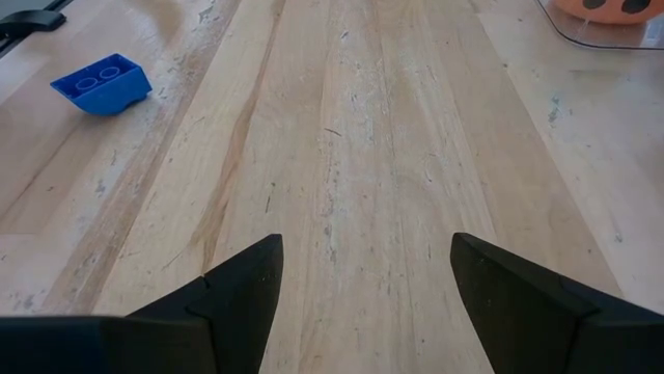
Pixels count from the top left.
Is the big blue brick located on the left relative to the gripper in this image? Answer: Yes.
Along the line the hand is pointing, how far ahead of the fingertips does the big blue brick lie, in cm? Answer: 13.3 centimeters.
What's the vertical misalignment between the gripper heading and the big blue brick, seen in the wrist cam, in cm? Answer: 4.2 centimeters up.
